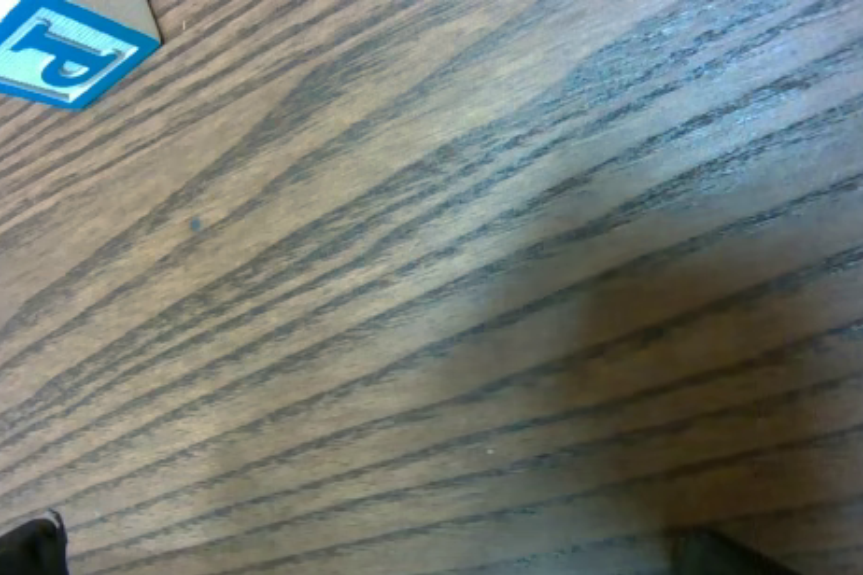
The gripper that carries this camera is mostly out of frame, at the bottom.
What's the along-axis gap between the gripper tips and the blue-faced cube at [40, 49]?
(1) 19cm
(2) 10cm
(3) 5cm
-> 3
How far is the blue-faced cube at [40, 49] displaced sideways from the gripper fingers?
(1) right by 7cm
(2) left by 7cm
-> 2
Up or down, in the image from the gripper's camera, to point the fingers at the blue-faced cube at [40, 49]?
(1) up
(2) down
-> 1
